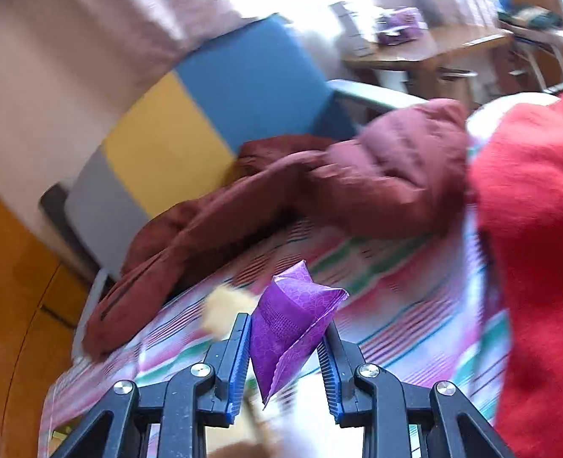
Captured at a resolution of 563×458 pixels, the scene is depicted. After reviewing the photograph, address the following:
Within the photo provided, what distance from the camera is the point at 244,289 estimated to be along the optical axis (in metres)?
0.313

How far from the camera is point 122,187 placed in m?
0.811

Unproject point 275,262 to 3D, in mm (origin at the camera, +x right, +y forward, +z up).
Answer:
(-7, 304, -39)

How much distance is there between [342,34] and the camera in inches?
34.15

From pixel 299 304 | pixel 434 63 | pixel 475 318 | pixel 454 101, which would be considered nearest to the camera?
pixel 299 304

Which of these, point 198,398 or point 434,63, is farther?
point 434,63

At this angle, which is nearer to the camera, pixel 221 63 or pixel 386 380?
pixel 386 380

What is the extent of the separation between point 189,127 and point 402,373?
0.825 meters

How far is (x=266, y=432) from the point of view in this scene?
0.140m

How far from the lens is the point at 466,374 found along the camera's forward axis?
126mm

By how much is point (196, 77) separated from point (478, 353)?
0.899 m

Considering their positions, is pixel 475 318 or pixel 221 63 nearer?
pixel 475 318

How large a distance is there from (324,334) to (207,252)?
0.283 meters

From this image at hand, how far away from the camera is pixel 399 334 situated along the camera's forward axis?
7.21 inches

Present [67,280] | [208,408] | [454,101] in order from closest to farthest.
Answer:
[208,408], [454,101], [67,280]

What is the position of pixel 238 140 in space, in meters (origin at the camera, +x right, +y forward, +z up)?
(-0.133, 0.774, 0.278)

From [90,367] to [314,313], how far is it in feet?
2.109

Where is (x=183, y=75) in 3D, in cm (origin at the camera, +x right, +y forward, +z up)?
(-31.0, 69.0, 49.8)

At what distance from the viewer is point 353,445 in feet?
0.363

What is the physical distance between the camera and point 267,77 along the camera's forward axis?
0.706m

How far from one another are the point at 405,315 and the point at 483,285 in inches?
2.86

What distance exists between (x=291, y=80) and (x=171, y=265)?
0.649 meters

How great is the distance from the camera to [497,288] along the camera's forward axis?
15.2cm
